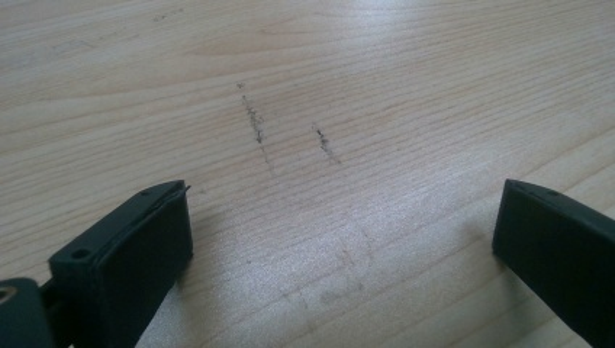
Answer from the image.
Estimate depth: the spot at pixel column 390, row 216. Answer in inches. A rough figure will do.
=> 4 inches
Tell me if the spot at pixel column 26, row 216 is farther away than the spot at pixel column 511, row 79.
=> nope
I want to know how far the spot at pixel column 369, row 99 is from the camera. Answer in inches. A rough figure will do.
=> 5 inches
What's the distance from my viewpoint to the spot at pixel column 504, row 181 (inches)? A rough figure will do.
=> 4 inches
Checking: how far is the spot at pixel column 446, row 184 from my camera right now (inches)? A rough figure will do.
=> 4 inches
how far is the spot at pixel column 390, row 216 from the spot at pixel column 446, row 184 in real life
Answer in inches. A rough figure will do.
=> 1 inch
How far apart are the spot at pixel column 504, row 181 and the spot at pixel column 26, row 216 in real space, point to point (inches)? A rough figure will do.
=> 6 inches
From the camera's point of view, is the spot at pixel column 50, row 93 more than 9.8 inches away?
=> nope
